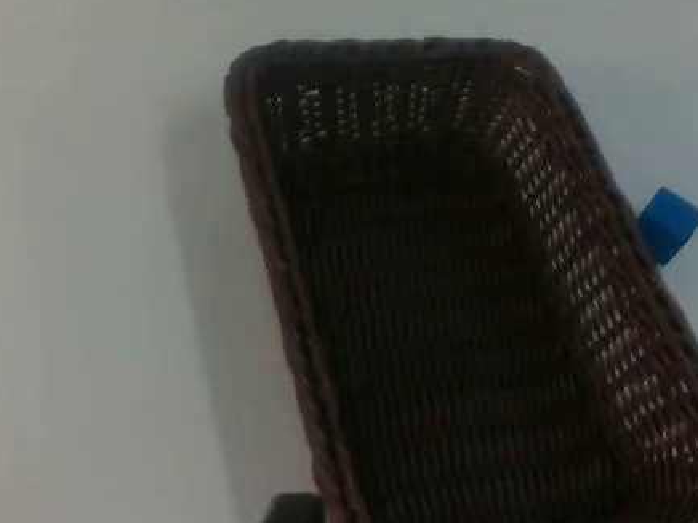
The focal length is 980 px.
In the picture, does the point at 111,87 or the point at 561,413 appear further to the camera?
the point at 111,87

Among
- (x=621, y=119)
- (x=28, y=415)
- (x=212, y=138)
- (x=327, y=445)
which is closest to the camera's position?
(x=327, y=445)

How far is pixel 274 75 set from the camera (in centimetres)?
50.4

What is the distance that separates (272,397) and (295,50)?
0.586 feet

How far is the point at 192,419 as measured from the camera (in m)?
0.457

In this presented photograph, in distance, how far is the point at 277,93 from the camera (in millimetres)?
510

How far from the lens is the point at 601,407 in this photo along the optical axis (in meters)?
0.490

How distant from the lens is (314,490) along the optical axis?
1.469ft

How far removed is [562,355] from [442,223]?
9.9 cm

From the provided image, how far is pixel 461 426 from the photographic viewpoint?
1.559ft

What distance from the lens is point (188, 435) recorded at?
1.483ft

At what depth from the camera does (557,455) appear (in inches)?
18.80

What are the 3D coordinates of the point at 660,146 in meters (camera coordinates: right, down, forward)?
(0.200, -0.074, 0.635)

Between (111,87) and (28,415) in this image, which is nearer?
(28,415)

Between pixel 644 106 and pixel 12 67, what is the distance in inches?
15.59

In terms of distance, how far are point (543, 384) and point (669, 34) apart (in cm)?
33.2

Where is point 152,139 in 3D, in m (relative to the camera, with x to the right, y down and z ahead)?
(-0.109, -0.068, 0.550)

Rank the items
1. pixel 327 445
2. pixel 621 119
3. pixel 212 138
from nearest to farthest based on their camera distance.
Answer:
pixel 327 445 < pixel 212 138 < pixel 621 119

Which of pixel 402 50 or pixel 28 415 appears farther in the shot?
pixel 402 50

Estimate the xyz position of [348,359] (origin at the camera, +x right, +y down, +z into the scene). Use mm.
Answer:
(0, 49, 485)

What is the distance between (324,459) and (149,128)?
24.8 cm

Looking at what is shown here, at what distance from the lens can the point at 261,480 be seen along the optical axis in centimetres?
44.6

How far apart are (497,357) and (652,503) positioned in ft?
0.341
